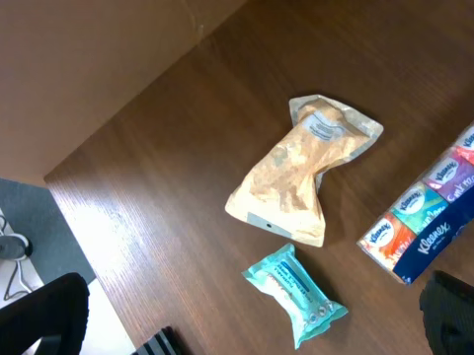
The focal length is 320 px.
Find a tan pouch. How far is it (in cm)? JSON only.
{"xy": [272, 202], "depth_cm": 44.8}
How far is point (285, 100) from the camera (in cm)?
50.7
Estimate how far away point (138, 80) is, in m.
0.550
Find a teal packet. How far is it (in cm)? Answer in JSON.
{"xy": [276, 275], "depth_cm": 40.8}
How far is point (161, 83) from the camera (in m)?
0.569
